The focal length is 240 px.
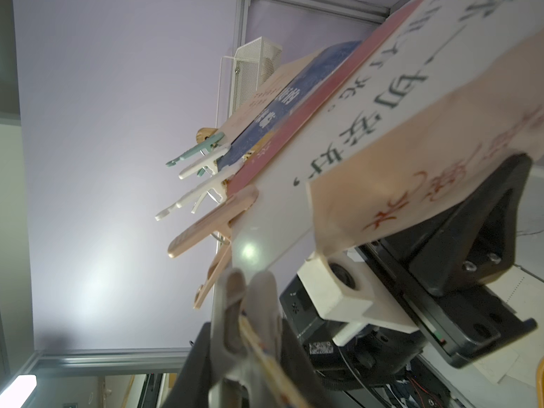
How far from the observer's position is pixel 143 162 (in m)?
0.62

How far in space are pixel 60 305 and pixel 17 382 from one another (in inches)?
6.97

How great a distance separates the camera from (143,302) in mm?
700

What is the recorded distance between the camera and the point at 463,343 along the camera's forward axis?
5.68 inches

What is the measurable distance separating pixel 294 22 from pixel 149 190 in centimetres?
59.3

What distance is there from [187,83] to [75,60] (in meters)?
0.28

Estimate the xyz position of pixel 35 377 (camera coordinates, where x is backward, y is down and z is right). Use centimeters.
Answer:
(-56.4, 43.1, -62.9)

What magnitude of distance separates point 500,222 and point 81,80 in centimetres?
79.2

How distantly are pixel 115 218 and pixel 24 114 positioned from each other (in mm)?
329

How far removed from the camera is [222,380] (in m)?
0.07

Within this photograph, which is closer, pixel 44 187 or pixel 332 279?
pixel 332 279

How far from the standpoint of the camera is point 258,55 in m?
0.56

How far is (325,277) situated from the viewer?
0.13 metres

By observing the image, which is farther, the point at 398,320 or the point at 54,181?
the point at 54,181

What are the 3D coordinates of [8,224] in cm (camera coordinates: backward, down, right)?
(-71.4, 6.9, -91.6)

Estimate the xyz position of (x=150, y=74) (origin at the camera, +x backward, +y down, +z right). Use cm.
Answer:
(-58.0, -31.9, -32.3)

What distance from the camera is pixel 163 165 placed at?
2.080 feet

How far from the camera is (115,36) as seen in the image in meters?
0.54

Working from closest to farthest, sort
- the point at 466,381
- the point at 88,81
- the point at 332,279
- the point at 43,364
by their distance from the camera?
the point at 332,279, the point at 466,381, the point at 88,81, the point at 43,364

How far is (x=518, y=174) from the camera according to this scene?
0.444 feet

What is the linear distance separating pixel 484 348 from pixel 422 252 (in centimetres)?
5.3

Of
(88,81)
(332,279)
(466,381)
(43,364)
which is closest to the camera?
(332,279)

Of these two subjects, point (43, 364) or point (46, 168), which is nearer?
point (46, 168)
